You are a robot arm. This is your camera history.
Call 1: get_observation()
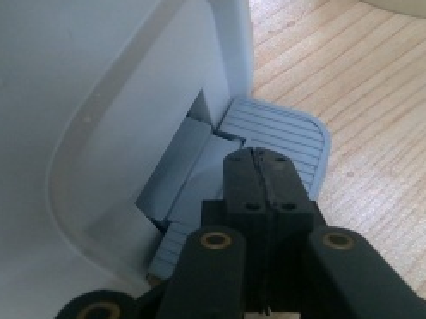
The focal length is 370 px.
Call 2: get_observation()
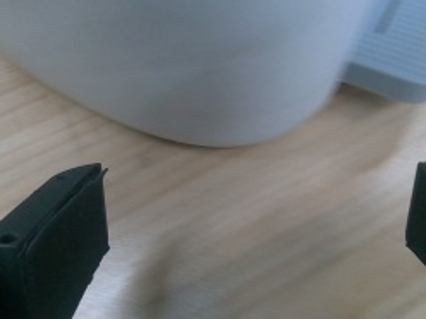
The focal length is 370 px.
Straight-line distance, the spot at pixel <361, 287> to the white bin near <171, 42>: 0.10m.
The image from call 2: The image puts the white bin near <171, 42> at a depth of 0.10m.
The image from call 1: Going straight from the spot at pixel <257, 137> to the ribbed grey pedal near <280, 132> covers 0.01m.
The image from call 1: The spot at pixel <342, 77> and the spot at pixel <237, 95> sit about 0.05m from each other.
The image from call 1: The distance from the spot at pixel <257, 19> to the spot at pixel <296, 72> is 0.04m.
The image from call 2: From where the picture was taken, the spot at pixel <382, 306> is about 0.12m away.
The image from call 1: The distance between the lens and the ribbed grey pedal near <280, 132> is 0.12m.
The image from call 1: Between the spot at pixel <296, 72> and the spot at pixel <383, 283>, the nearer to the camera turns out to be the spot at pixel <383, 283>.
